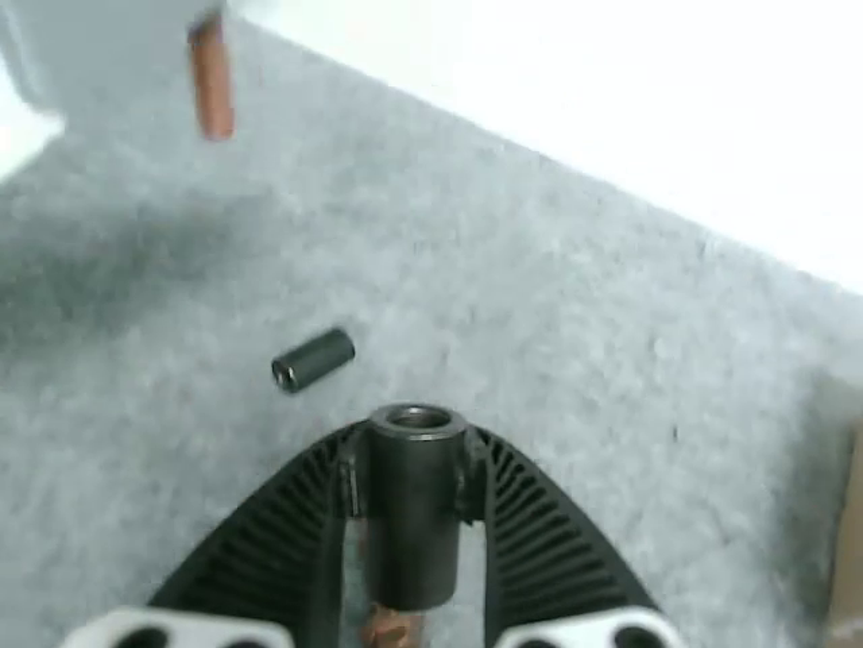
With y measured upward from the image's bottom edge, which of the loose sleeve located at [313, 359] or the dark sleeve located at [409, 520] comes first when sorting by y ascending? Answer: the dark sleeve
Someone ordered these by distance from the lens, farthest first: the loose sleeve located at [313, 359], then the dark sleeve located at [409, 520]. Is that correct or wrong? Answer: correct
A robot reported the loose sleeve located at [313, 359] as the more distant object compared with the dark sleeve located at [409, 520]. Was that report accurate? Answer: yes
